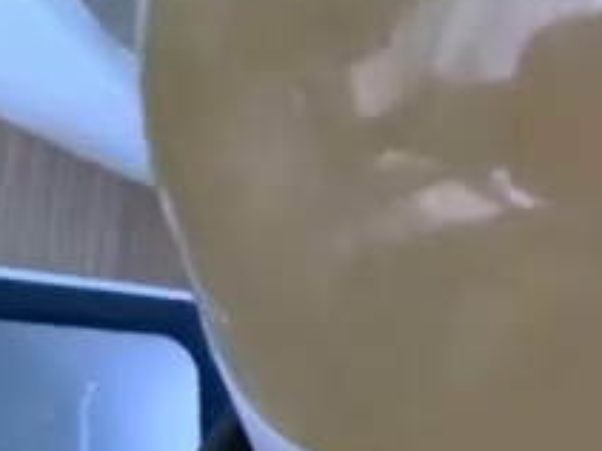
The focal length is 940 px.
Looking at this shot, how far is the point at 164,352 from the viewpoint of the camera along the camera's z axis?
0.28 metres

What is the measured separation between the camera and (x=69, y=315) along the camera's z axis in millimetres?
271

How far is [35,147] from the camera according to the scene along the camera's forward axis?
1.156 feet

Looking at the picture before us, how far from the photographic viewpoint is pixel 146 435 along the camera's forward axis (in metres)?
0.28

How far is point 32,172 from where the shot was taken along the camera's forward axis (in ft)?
1.14

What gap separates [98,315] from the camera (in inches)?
10.81

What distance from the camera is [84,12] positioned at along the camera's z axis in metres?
0.28

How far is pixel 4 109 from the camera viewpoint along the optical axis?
1.095 feet

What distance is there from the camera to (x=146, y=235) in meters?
0.37
